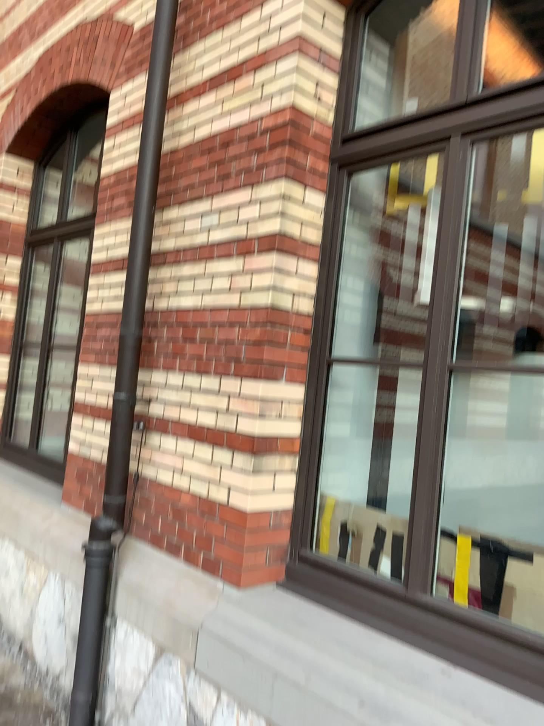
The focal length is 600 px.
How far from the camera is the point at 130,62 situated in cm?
332

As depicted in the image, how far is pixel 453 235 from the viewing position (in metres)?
2.02

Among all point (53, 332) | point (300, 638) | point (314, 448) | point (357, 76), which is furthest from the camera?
point (53, 332)

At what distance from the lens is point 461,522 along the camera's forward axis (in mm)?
2377

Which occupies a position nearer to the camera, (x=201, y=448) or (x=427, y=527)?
(x=427, y=527)

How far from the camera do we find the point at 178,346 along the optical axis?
106 inches

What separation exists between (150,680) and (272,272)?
5.67ft

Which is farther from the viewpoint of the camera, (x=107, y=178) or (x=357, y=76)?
(x=107, y=178)

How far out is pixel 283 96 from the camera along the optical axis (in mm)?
2406

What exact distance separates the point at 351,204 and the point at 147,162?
94 centimetres

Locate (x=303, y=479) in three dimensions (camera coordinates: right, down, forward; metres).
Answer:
(0.13, 0.49, 2.39)

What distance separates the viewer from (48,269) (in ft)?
14.9

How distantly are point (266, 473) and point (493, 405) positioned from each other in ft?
3.08

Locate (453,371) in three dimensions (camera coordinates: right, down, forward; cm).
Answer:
(62, 6, 206)

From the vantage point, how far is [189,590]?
93.9 inches

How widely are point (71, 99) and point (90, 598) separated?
3327 mm

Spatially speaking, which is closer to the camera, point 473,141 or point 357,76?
point 473,141

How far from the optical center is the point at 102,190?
349 cm

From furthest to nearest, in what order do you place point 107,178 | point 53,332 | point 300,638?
point 53,332
point 107,178
point 300,638

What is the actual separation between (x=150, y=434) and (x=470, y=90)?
1920 mm

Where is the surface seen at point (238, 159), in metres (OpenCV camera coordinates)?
(-0.14, -0.83, 2.54)

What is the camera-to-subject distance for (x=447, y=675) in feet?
5.48

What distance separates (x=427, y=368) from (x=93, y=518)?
166 cm
